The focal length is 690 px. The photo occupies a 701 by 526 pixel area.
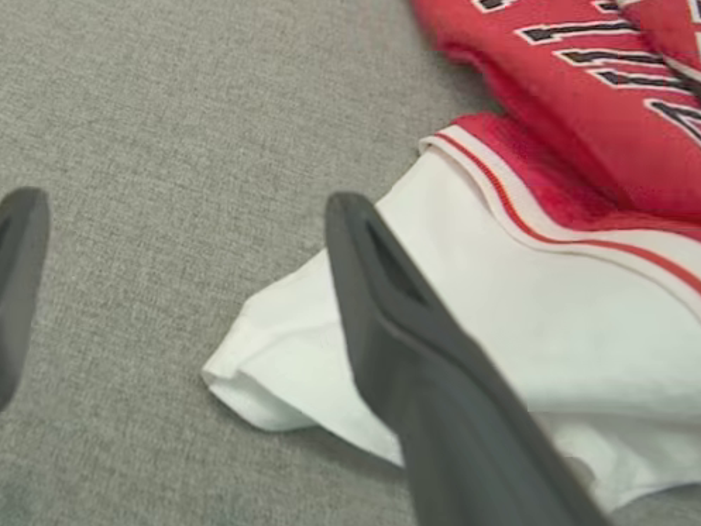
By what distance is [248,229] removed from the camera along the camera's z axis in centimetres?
20.3

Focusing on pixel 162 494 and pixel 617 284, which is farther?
pixel 617 284

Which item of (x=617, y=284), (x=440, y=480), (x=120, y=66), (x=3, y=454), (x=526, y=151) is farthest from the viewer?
(x=526, y=151)

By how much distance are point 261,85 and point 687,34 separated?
0.467 ft

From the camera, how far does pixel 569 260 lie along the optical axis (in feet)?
0.680

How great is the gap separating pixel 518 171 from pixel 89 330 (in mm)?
147

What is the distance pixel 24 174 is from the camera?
18.2cm

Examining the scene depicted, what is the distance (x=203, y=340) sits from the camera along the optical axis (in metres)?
0.177

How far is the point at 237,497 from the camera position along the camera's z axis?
161mm

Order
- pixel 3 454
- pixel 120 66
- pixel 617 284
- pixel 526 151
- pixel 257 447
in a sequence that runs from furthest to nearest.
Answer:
pixel 526 151 → pixel 120 66 → pixel 617 284 → pixel 257 447 → pixel 3 454

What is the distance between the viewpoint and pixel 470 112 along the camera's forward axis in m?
0.280

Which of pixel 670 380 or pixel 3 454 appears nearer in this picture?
pixel 3 454

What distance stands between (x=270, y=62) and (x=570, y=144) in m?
0.105

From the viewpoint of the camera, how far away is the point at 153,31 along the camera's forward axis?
9.50 inches

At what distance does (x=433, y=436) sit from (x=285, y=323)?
10.4 centimetres

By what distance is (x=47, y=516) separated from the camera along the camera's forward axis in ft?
0.463

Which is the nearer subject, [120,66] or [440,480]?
[440,480]

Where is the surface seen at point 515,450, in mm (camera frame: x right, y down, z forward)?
(15, 17, 73)

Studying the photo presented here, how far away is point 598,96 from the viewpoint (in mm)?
234

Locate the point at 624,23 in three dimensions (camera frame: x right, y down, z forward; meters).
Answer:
(0.097, -0.088, 0.269)

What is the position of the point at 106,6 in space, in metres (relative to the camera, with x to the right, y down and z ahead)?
(-0.091, -0.099, 0.242)

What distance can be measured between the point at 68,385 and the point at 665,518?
153mm

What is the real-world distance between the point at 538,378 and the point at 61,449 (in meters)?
0.114
